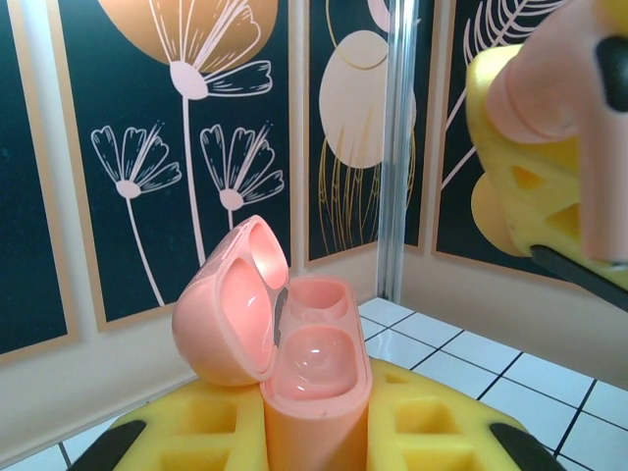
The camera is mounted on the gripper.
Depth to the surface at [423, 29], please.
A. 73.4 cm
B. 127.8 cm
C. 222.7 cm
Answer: A
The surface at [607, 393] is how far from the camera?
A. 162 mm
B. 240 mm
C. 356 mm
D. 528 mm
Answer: D
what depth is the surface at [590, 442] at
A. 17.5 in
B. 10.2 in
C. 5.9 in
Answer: A
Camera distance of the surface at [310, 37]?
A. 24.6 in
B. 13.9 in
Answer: A
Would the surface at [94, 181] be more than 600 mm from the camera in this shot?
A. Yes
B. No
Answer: B
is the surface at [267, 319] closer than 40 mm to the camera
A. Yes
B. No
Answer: B
